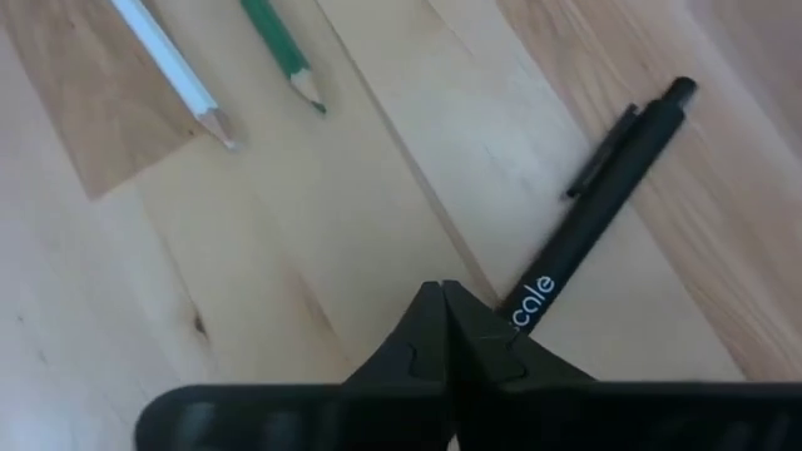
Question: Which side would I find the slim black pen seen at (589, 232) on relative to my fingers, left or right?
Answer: right

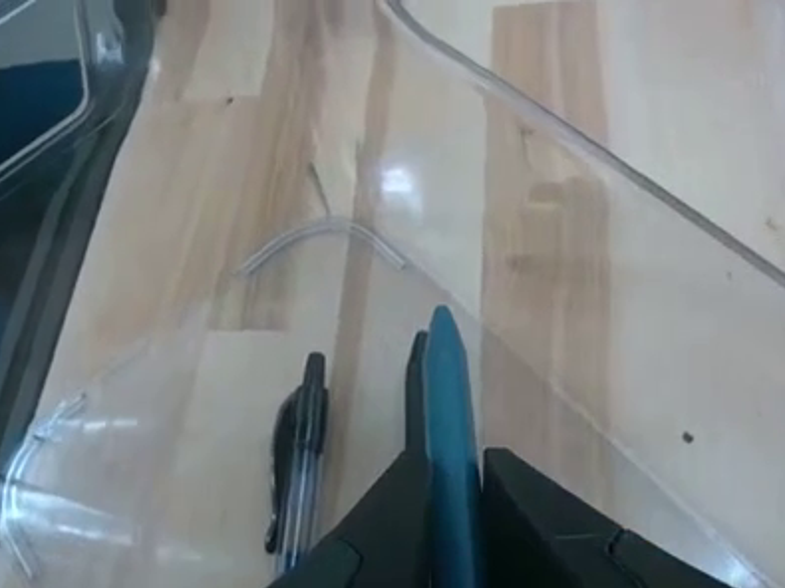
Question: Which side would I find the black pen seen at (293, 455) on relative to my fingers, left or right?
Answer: left

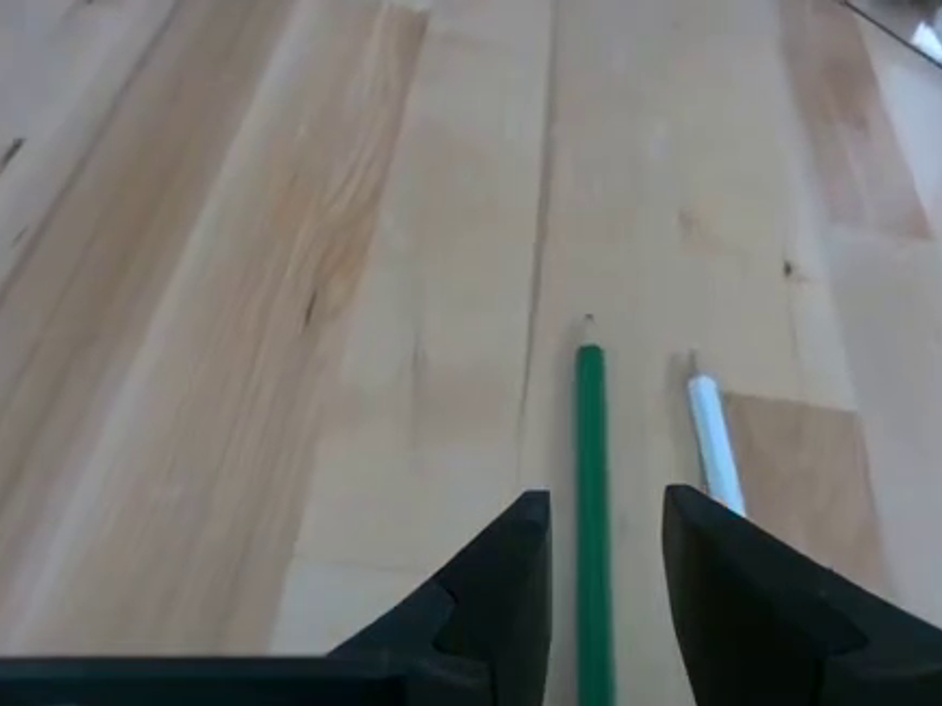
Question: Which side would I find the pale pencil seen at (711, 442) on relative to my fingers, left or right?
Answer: right

